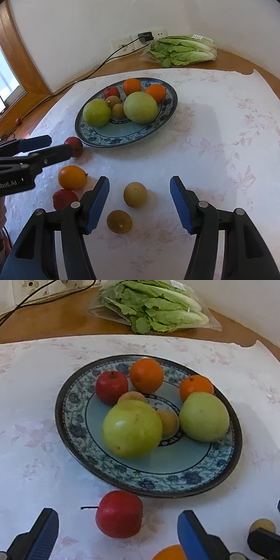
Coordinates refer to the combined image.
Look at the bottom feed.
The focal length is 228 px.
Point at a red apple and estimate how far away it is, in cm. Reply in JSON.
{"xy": [119, 514], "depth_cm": 13.2}
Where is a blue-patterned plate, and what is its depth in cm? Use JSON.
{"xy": [200, 483], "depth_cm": 16.7}
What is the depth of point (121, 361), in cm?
24.4
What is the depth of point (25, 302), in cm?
39.1
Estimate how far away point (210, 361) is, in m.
0.302
